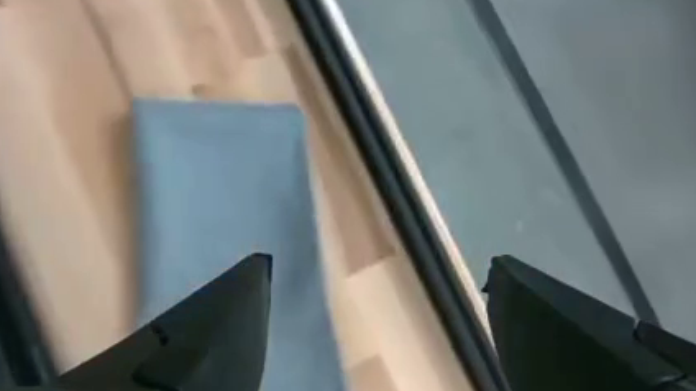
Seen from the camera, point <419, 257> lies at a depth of 15.2 inches.
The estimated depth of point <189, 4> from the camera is 14.9 inches.
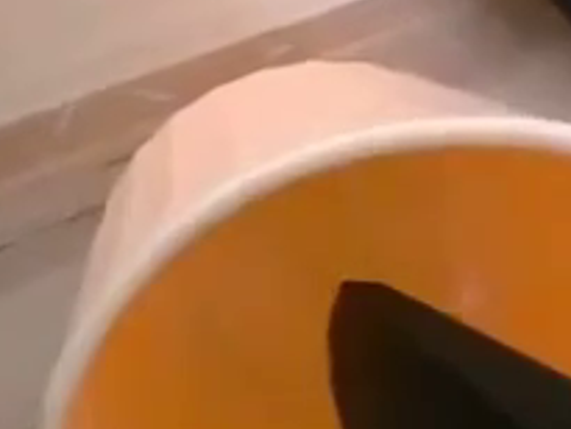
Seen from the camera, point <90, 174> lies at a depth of 7.0 inches.
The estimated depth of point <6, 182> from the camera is 6.9 inches.
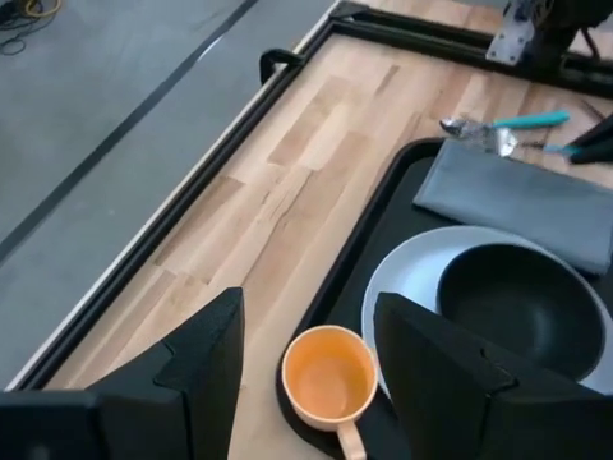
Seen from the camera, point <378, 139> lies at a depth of 25.7 inches.
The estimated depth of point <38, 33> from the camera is 94.6 inches.
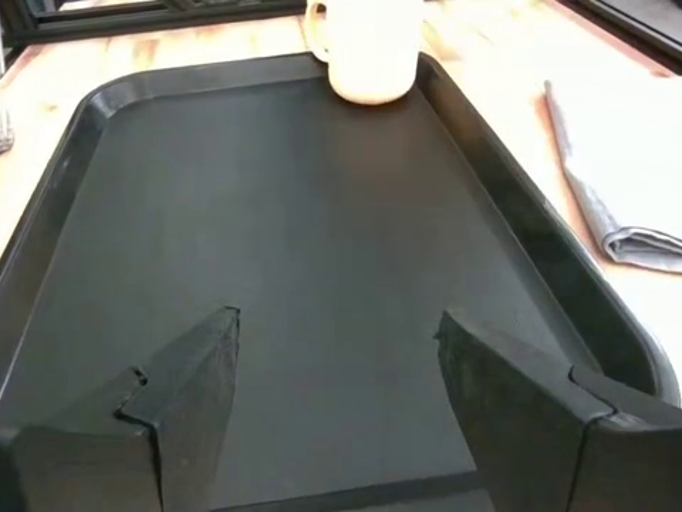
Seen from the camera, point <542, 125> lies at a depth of 16.3 inches.
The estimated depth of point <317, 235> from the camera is 12.6 inches.
